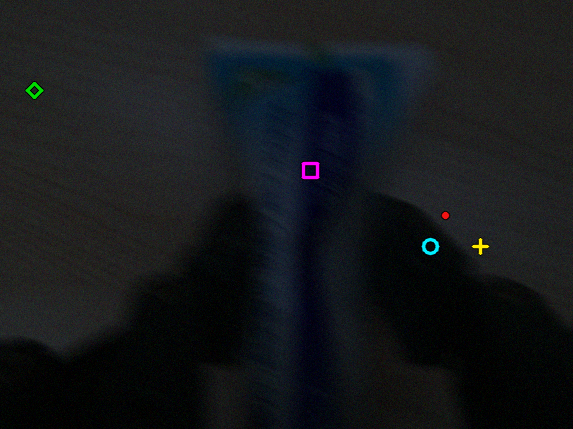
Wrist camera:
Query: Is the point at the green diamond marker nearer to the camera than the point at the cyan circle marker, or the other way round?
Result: The point at the cyan circle marker
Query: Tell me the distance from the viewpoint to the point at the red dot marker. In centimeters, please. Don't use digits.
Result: Twelve centimetres
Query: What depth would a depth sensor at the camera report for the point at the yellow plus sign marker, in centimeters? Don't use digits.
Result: Eleven centimetres
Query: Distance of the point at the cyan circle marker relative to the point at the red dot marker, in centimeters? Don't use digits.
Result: Five centimetres
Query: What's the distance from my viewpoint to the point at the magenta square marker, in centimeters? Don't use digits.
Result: Eight centimetres
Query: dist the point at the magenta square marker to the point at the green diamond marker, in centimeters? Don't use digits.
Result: Ten centimetres
